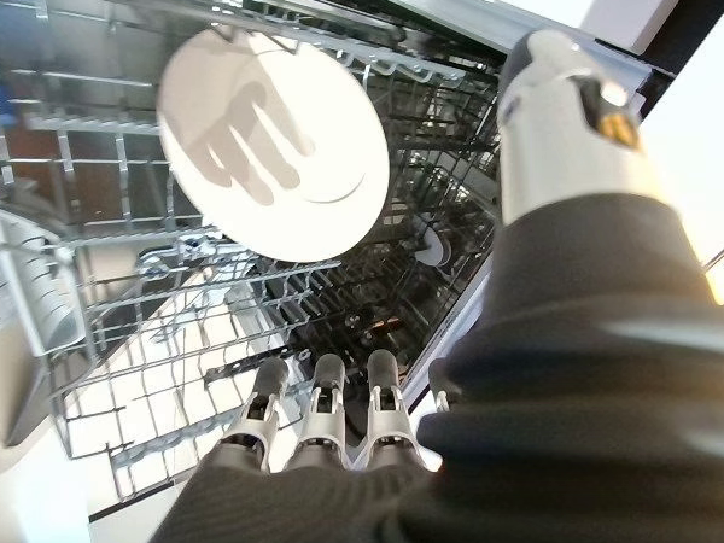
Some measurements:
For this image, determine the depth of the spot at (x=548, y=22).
21.4 cm
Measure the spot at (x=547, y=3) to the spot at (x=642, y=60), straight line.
6.5 cm
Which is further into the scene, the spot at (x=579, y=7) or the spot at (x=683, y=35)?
the spot at (x=579, y=7)
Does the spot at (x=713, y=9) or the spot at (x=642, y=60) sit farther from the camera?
the spot at (x=642, y=60)
